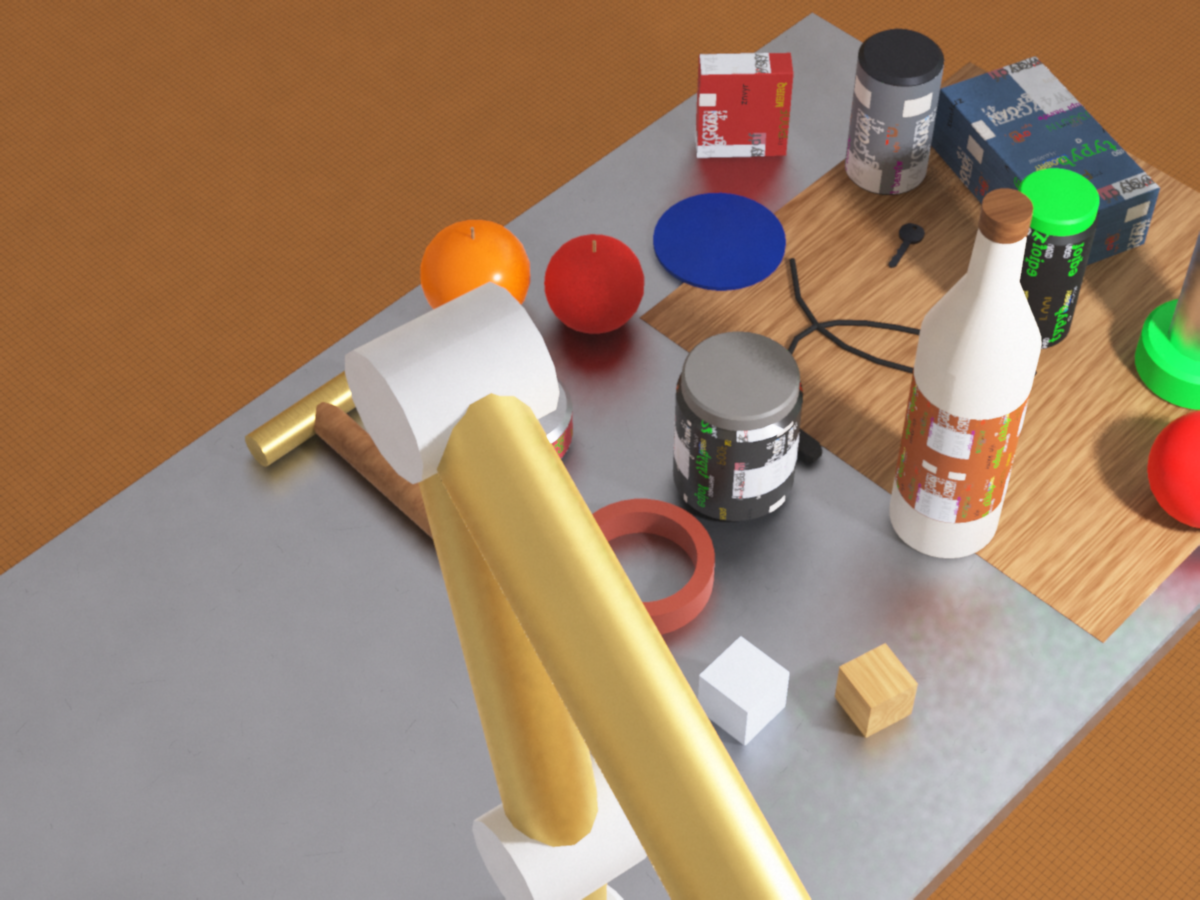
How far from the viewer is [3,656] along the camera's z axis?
4.527 feet

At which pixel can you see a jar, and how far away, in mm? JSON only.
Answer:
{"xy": [737, 426], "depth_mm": 1367}

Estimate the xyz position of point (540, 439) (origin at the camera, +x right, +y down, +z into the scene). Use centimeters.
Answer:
(-2.6, -0.5, 89.7)

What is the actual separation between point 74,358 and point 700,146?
1.281 metres

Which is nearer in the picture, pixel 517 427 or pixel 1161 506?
pixel 517 427

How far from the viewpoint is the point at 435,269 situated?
1518 millimetres

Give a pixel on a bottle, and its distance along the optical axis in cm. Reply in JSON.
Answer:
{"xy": [968, 393], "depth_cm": 129.3}

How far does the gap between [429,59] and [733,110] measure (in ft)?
4.908

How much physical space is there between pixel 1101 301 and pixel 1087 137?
13.2 cm

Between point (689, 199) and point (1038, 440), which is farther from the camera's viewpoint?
point (689, 199)

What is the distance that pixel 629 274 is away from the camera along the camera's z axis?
4.988 ft

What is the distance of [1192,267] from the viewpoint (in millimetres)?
1449

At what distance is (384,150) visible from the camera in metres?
2.939

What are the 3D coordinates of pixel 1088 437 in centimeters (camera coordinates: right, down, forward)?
(35.4, -0.9, 149.5)

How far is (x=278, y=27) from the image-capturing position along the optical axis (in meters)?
3.110

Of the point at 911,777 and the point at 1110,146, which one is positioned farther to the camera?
the point at 1110,146

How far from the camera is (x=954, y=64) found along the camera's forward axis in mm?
3052

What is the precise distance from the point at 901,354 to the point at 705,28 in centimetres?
166.0

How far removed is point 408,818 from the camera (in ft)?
4.272
